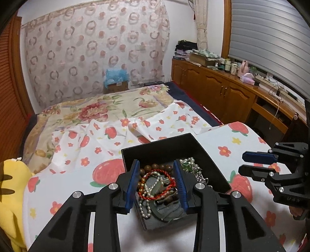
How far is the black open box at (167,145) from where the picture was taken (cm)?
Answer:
21.5cm
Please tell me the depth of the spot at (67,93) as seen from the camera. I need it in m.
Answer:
1.532m
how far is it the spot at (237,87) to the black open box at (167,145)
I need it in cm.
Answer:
127.6cm
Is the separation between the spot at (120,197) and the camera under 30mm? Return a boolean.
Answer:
false
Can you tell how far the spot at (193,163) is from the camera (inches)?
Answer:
8.1in
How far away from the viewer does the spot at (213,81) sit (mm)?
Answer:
1336mm
